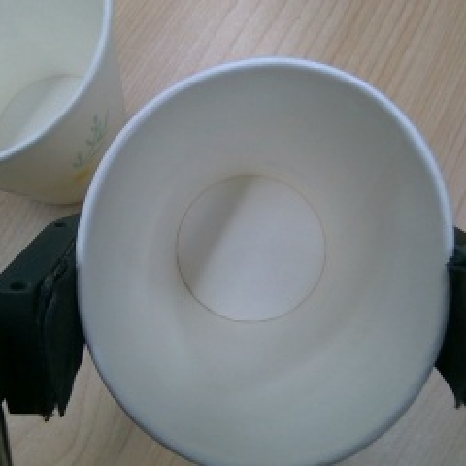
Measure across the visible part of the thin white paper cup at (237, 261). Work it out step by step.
Actual size: about 7.0 cm
Endpoints: (78, 261), (445, 261)
Size in pixels = 445 - 78 = 367 px
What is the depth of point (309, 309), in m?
0.127
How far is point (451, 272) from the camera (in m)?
0.079
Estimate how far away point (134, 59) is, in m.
0.176
